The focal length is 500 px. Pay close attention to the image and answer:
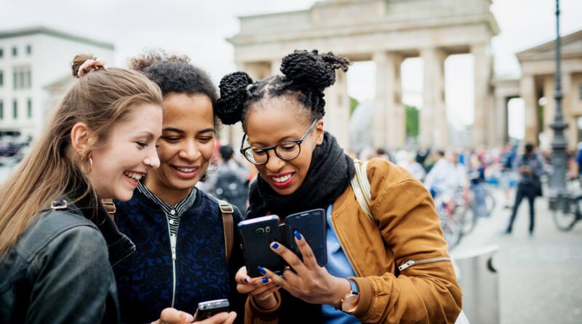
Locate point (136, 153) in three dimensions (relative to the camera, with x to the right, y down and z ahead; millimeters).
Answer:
(-617, -35, 1990)

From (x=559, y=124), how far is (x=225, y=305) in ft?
58.6

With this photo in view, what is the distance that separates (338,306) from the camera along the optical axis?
211cm

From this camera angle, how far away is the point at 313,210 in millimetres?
2021

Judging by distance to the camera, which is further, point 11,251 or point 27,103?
point 27,103

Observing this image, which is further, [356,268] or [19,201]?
[356,268]

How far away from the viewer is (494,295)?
16.5 ft

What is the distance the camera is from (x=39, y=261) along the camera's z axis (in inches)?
62.3

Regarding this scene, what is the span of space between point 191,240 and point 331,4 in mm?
49484

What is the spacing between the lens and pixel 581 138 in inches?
2121

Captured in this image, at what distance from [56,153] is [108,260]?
504 millimetres

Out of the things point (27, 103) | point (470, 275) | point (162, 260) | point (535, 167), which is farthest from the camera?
point (27, 103)

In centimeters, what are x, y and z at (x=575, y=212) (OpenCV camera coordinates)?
(703, 126, 1231)

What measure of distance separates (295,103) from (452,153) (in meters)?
12.4

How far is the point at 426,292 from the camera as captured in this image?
214 centimetres

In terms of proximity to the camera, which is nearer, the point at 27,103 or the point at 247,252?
the point at 247,252

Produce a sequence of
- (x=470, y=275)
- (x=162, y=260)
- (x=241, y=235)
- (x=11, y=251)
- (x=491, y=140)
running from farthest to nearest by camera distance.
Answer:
(x=491, y=140) → (x=470, y=275) → (x=162, y=260) → (x=241, y=235) → (x=11, y=251)

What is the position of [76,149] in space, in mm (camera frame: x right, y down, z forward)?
(-818, -47, 1905)

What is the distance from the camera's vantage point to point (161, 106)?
2.16 metres

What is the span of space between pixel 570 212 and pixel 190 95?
12440mm

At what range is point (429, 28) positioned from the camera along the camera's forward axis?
4512 cm

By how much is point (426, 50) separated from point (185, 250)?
46.3 m

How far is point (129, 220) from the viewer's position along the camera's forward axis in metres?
2.50
